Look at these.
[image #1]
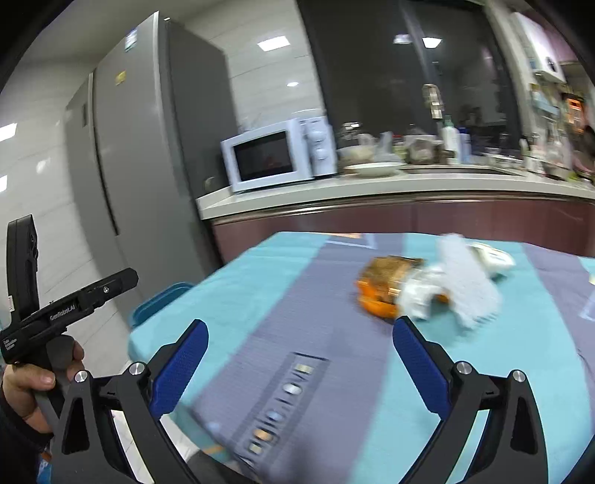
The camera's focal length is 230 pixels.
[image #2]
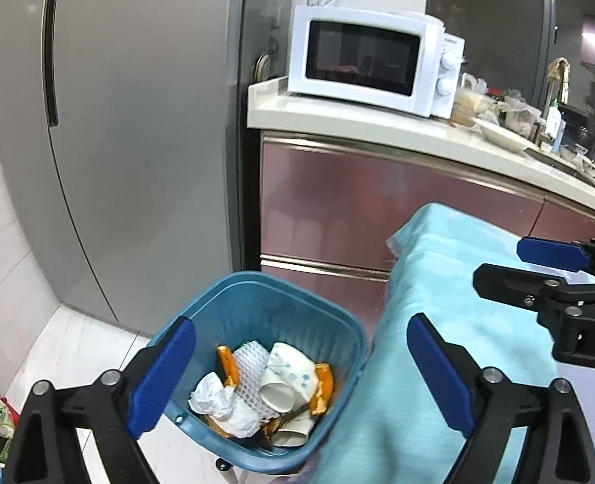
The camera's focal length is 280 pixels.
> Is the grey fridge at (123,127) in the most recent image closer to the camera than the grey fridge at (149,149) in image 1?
Yes
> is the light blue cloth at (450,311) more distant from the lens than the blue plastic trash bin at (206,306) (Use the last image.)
No
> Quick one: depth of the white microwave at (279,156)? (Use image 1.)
Roughly 81.4 cm
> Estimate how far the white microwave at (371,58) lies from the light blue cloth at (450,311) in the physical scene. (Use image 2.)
Roughly 59.5 cm
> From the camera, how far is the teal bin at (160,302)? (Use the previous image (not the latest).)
Roughly 53.5 cm
